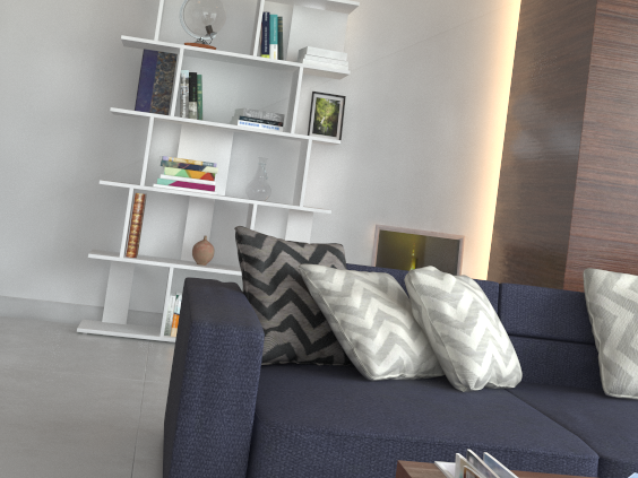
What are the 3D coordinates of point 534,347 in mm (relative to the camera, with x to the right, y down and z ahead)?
(705, 352, 3305)

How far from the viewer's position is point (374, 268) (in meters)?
3.26

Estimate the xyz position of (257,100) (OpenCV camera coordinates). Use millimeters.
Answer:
(-328, -739, 5274)

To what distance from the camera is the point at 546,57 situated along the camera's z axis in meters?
4.85

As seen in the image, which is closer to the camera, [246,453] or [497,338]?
[246,453]

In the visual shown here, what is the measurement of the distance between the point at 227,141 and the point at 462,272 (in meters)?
1.46

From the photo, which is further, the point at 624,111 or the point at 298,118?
the point at 298,118

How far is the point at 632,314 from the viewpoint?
3183mm

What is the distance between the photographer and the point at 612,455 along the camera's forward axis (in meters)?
2.46

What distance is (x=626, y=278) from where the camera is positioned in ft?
10.8

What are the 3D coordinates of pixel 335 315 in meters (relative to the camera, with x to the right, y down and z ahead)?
(0.05, 0.22, 2.88)

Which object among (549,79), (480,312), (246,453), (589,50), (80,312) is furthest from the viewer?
(80,312)

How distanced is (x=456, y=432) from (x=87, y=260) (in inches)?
126

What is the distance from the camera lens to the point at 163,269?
17.3ft

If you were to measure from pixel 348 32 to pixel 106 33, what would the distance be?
4.19 ft

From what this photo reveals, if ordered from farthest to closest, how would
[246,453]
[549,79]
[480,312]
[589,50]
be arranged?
[549,79]
[589,50]
[480,312]
[246,453]

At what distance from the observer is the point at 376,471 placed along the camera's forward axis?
7.65ft

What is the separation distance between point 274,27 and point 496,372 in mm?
2633

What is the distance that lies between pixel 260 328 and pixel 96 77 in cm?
314

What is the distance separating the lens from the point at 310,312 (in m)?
3.00

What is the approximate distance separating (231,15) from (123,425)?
2612mm

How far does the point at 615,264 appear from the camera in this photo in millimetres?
4394
